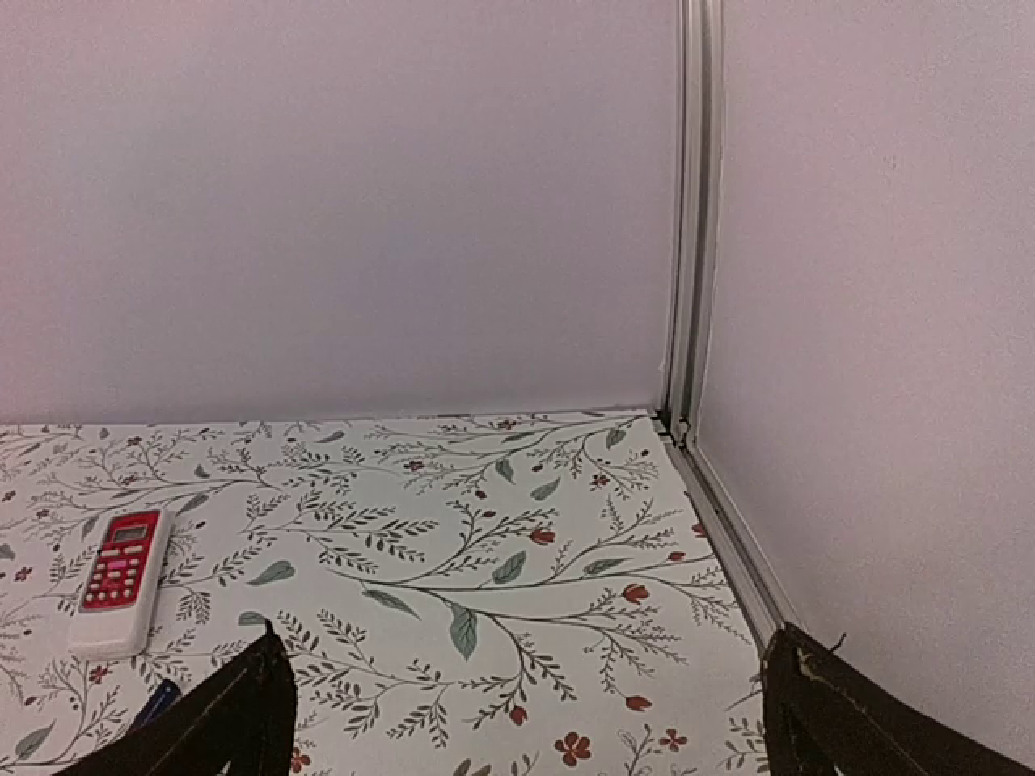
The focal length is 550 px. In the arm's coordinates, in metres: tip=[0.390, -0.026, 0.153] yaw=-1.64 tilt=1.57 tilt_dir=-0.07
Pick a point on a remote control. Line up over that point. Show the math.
Remote control: pixel (109, 626)
Spot straight below the gripper: below the picture
Gap right in the picture ≈ -0.242 m
Gap up in the picture ≈ 0.094 m
Picture right, in the arm's axes = (cos(yaw), sin(yaw)) = (cos(-1.64), sin(-1.64)) = (-0.069, -0.998)
Picture up, in the arm's axes = (-sin(yaw), cos(yaw)) = (0.998, -0.069)
Move = gap right × picture right + gap up × picture up = -0.242 × (-0.069, -0.998) + 0.094 × (0.998, -0.069) = (0.111, 0.235) m
New position = tip + move = (0.390, -0.026) + (0.111, 0.235) = (0.501, 0.209) m
Distance to move = √(0.111² + 0.235²) = 0.260 m
Already lined up (within 0.02 m)? 0.260 ≥ 0.02, so no
